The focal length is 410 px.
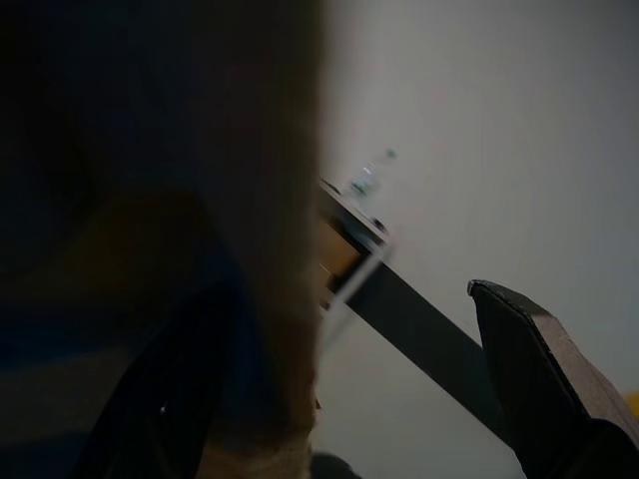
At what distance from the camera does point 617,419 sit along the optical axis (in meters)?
0.063

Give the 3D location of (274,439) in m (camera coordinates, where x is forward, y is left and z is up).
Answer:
(0.097, 0.011, -0.049)

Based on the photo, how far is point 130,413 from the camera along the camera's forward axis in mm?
64

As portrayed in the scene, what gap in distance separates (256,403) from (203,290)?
3.0cm

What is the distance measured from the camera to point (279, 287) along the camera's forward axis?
0.086 m

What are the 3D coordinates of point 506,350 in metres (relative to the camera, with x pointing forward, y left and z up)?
(0.089, -0.041, -0.026)

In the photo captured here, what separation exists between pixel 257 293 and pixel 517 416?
0.060 m

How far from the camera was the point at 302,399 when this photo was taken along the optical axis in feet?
0.307

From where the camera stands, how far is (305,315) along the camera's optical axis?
0.291ft

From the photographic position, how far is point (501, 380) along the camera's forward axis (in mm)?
92

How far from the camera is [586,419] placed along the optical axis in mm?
64

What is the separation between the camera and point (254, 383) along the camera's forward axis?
9.4 cm

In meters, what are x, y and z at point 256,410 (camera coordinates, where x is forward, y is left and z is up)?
(0.095, 0.015, -0.041)

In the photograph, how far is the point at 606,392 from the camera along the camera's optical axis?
0.220ft

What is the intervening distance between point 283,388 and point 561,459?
0.181ft
